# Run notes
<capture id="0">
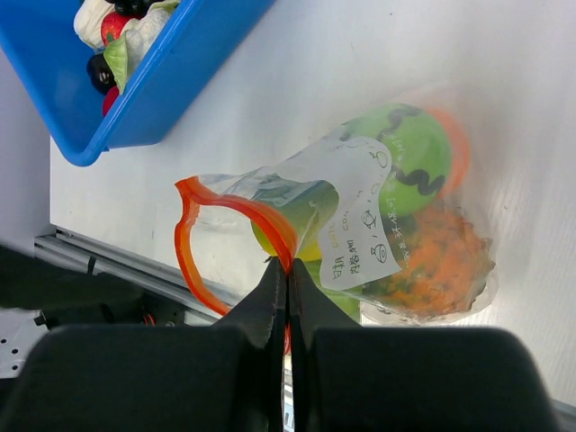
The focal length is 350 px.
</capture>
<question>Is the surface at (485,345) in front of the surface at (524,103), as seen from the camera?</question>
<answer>yes</answer>
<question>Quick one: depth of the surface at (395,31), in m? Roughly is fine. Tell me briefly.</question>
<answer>About 0.36 m.</answer>
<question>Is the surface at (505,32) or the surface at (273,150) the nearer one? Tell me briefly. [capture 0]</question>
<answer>Should be the surface at (505,32).</answer>
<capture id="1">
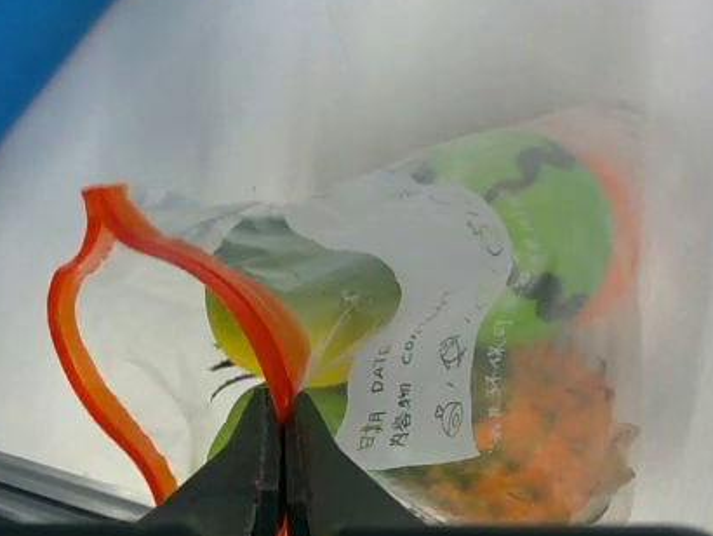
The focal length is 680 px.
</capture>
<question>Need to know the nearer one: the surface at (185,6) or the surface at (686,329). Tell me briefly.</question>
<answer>The surface at (686,329), it seems.</answer>
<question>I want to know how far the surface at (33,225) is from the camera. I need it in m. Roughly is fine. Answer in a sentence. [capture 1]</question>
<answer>I'd estimate 0.46 m.</answer>
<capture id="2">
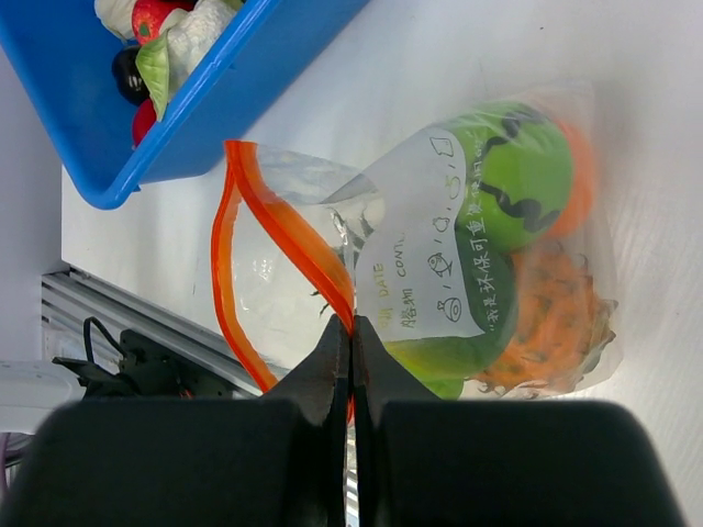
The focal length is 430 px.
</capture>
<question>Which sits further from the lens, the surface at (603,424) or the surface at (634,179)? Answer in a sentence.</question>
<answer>That would be the surface at (634,179).</answer>
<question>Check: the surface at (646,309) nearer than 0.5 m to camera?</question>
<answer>yes</answer>
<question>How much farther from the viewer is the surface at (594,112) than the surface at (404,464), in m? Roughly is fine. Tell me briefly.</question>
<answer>Around 0.27 m, I think.</answer>
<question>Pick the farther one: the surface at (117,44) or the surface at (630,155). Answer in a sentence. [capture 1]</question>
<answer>The more distant is the surface at (117,44).</answer>
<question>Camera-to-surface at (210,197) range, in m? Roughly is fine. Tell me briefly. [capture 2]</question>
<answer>Roughly 0.48 m from the viewpoint.</answer>
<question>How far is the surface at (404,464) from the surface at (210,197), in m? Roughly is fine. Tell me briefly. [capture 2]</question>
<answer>Estimated: 0.49 m.</answer>
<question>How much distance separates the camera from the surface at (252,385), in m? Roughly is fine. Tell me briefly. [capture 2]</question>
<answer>Roughly 0.49 m.</answer>
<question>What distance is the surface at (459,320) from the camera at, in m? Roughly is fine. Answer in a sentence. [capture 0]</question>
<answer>Its depth is about 0.35 m.</answer>
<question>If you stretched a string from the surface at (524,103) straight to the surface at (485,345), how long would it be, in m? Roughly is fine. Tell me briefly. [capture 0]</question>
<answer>Straight line: 0.36 m.</answer>
